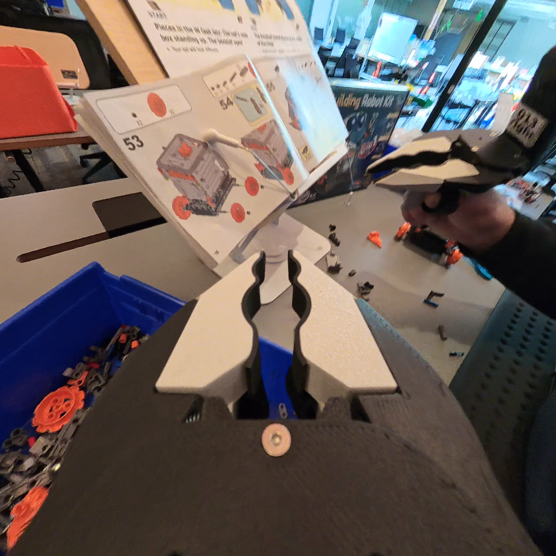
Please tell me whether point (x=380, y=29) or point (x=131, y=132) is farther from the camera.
Point (x=380, y=29).
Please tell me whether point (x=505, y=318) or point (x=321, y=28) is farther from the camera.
Point (x=321, y=28).
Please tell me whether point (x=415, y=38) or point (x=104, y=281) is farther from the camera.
Point (x=415, y=38).
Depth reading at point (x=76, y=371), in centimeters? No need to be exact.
25 centimetres.
